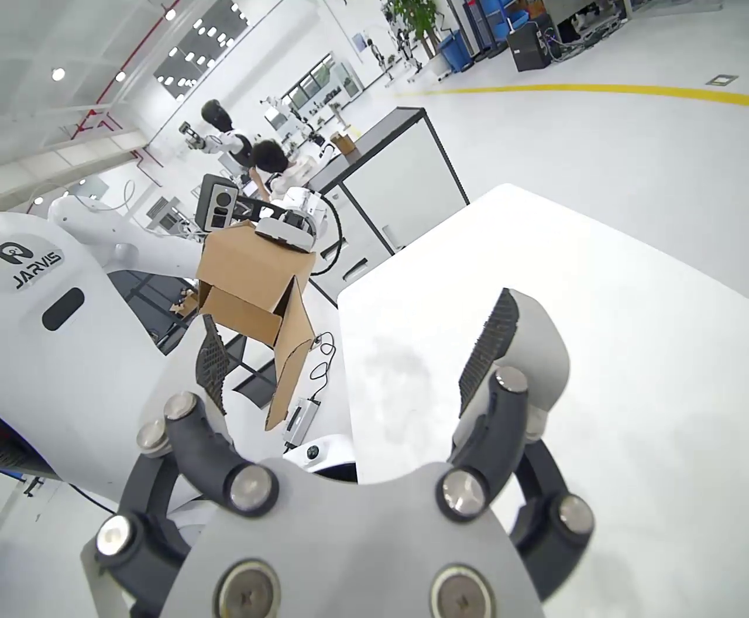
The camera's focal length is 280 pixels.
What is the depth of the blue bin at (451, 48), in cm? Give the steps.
Actual size: about 51.9 cm
Opposite edges: (446, 37), (466, 67)
Size in the image = sqrt((466 - 446)^2 + (67 - 37)^2) = 36 px
Depth = focal length * actual size / size in the image = 280 * 51.9 / 36 = 403.7 cm
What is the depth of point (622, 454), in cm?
29.1
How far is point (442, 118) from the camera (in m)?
3.441
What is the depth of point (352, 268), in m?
1.229
